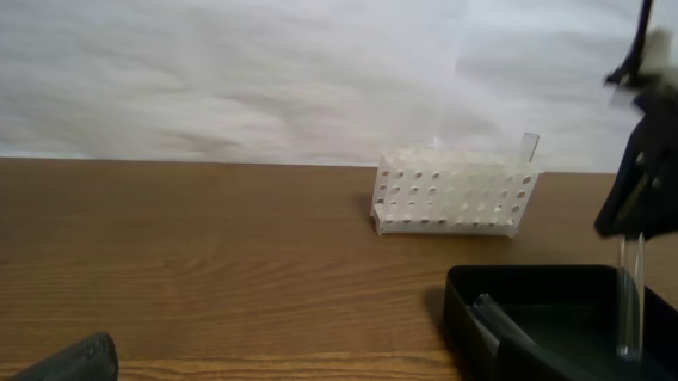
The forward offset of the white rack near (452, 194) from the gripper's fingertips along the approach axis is 14 inches.
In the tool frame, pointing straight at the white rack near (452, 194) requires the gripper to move down.
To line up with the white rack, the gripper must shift right.
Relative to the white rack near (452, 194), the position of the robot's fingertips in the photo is lower.
